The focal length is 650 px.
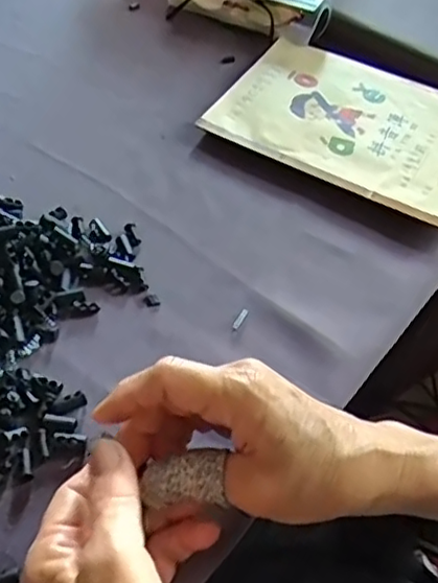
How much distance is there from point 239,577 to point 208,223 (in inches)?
9.23

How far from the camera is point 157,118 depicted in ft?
1.705

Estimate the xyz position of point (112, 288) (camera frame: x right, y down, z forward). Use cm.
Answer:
(-6.9, -0.2, 41.4)

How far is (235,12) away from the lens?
602 mm

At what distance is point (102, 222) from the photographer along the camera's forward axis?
0.444 metres

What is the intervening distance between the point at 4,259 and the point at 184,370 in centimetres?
17.6

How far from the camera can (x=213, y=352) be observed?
1.273ft

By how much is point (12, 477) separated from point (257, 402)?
145mm

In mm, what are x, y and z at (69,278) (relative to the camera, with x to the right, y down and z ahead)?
(-97, -9, 411)

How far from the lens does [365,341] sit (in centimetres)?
40.4

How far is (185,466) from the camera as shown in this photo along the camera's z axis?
0.299 meters

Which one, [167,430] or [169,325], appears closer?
[167,430]

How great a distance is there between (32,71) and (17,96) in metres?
0.040

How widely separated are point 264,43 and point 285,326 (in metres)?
0.302

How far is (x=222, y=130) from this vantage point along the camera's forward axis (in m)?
0.499

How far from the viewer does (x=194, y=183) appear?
0.479 metres

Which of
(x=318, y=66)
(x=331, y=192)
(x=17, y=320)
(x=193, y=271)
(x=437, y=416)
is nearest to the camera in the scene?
(x=17, y=320)

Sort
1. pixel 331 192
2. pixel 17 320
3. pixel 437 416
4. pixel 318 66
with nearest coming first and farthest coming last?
1. pixel 17 320
2. pixel 331 192
3. pixel 318 66
4. pixel 437 416

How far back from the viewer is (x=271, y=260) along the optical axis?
43.9 cm

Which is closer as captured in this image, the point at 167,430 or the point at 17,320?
the point at 167,430

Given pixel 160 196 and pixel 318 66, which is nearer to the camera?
pixel 160 196

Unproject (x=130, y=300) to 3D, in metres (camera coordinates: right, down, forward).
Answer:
(-0.057, 0.006, 0.411)

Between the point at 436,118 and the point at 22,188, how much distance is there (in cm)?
32.6
